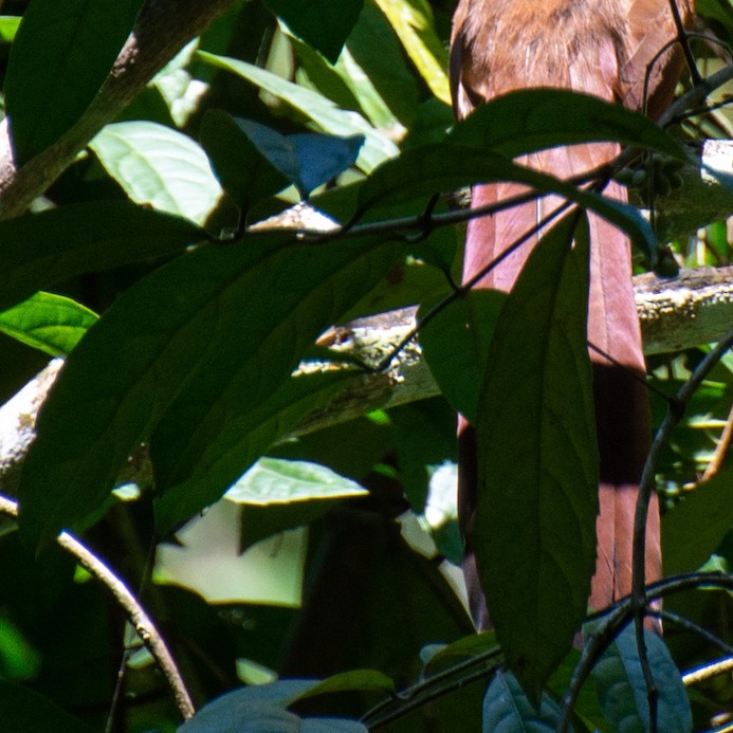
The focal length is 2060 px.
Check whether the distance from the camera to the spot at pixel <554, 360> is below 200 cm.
Yes
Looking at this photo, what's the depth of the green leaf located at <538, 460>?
~95.1 cm
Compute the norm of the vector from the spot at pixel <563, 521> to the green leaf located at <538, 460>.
~3.1 cm
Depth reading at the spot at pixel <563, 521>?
~95.5 cm
